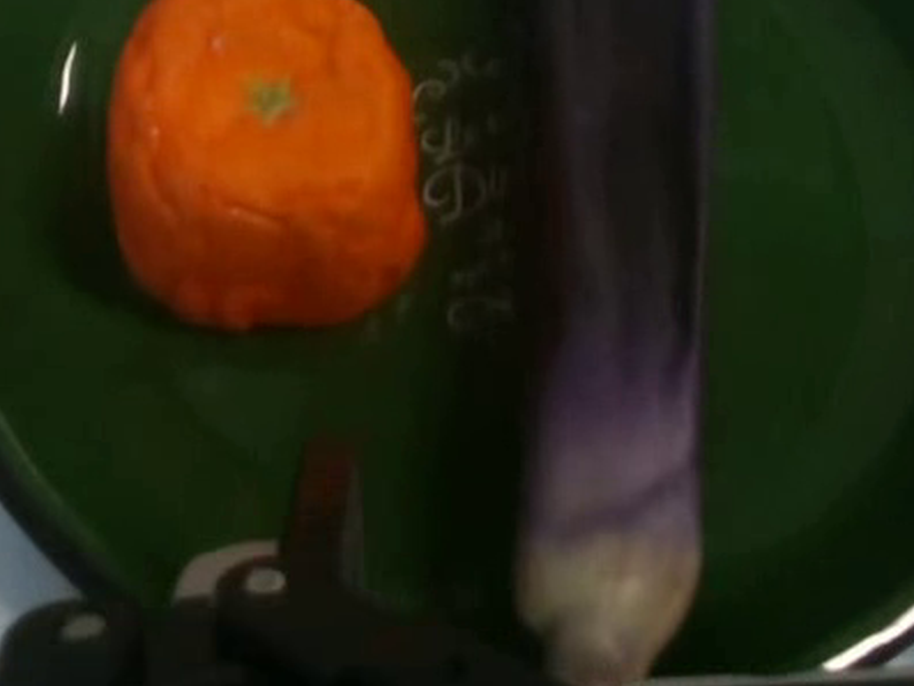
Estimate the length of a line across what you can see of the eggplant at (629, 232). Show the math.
Actual span ≈ 2.8 cm
Edge pixels: (545, 231), (706, 233)
Span in pixels = √((706 - 545)² + (233 - 231)²) = 161 px
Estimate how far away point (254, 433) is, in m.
0.259
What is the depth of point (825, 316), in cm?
27.4
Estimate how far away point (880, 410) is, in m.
0.262
